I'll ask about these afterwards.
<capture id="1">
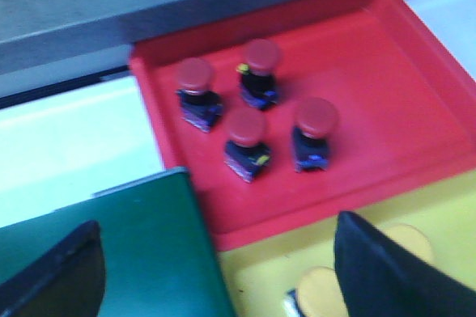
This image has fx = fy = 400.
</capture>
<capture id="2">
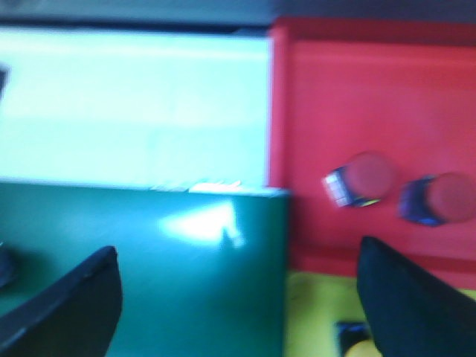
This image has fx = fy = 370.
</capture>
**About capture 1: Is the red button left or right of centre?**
right

